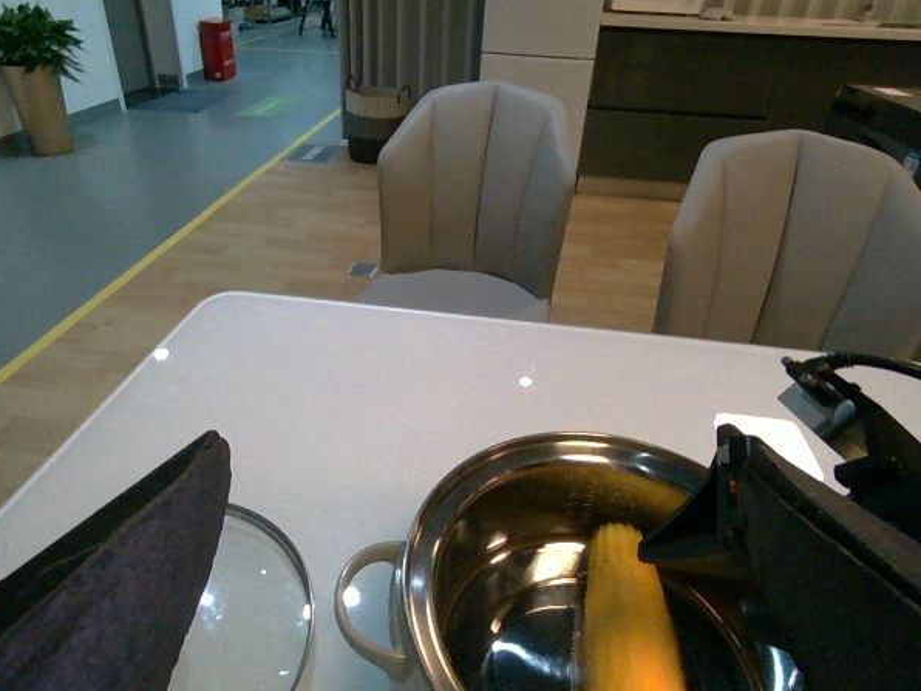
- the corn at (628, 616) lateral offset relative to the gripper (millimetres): right by 110
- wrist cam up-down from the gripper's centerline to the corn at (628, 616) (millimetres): down by 256
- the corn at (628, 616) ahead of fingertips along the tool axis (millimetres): 149
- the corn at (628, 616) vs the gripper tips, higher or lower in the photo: lower
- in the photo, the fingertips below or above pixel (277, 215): below
